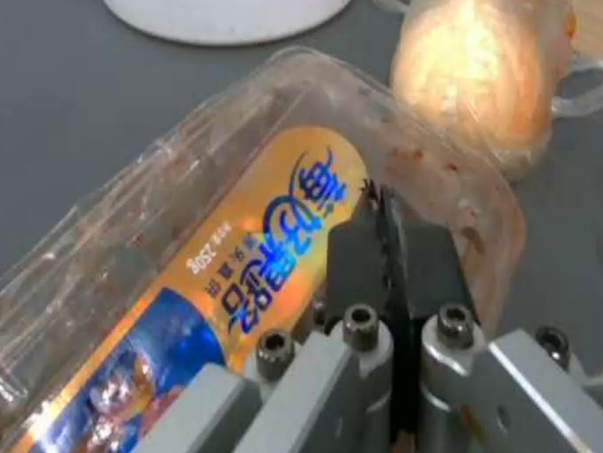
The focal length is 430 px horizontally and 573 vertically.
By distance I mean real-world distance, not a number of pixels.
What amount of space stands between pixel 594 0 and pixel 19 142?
41.2cm

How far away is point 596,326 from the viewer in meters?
0.149

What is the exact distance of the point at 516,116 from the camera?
177mm

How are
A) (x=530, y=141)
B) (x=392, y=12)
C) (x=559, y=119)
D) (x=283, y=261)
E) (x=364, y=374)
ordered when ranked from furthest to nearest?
(x=392, y=12) → (x=559, y=119) → (x=530, y=141) → (x=283, y=261) → (x=364, y=374)

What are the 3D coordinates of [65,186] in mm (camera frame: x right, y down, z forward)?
(-103, -13, 197)

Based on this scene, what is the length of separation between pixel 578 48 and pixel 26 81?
1.129 feet

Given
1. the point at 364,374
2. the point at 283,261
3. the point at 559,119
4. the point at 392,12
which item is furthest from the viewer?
the point at 392,12

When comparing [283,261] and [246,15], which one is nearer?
[283,261]

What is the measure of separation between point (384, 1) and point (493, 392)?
26.8 centimetres

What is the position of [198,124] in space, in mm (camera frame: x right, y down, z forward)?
(-47, -36, 201)

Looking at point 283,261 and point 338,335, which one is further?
point 283,261

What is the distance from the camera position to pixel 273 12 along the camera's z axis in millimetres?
263

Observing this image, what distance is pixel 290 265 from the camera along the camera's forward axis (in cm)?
13.3

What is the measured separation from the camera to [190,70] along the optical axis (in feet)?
0.810

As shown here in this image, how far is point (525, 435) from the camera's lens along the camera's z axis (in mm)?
68

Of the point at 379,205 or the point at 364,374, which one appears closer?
the point at 364,374

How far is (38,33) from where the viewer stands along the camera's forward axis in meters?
0.267

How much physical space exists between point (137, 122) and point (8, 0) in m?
0.146

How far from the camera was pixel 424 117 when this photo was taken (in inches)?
7.34

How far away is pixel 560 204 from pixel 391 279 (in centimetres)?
12.3

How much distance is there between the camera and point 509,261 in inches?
6.39

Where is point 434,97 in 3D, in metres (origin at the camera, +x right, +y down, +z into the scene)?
(0.059, -0.043, 0.183)

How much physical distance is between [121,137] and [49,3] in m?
0.130
